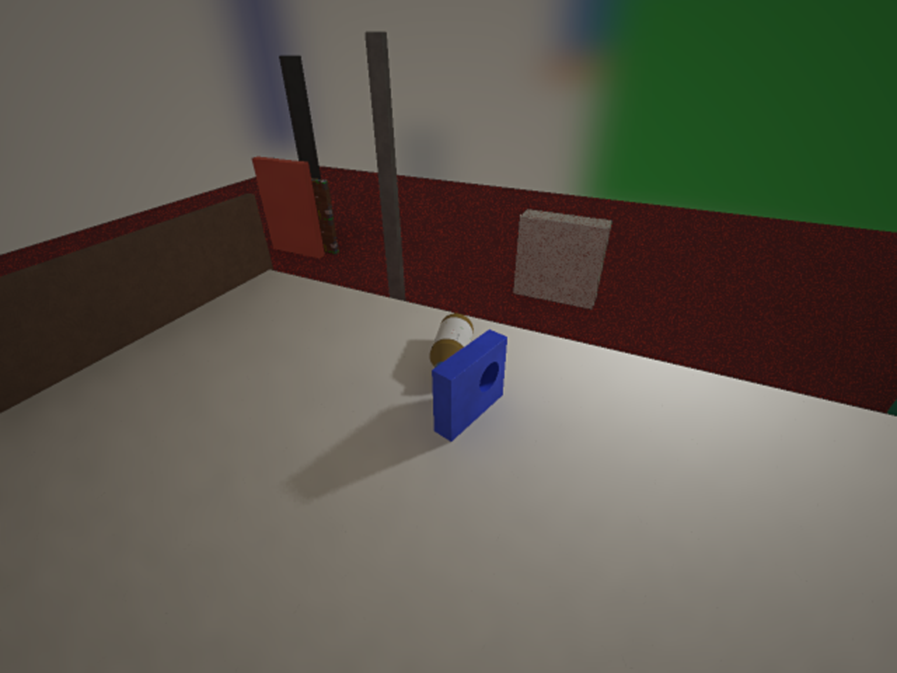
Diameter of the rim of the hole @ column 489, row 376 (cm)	4.9 centimetres
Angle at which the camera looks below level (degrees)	34 deg
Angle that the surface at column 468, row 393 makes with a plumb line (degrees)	0 deg
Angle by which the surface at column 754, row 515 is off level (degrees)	0 deg
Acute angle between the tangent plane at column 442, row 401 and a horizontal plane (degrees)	90 deg
